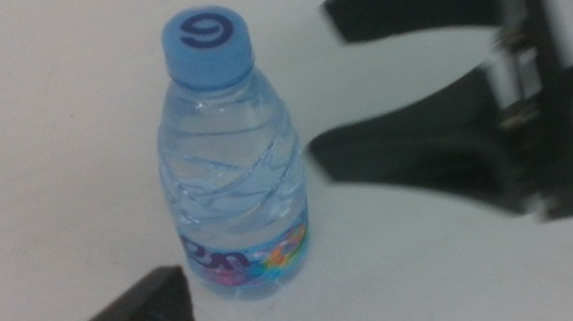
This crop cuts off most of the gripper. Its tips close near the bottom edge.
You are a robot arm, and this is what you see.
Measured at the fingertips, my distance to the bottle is 16 centimetres.
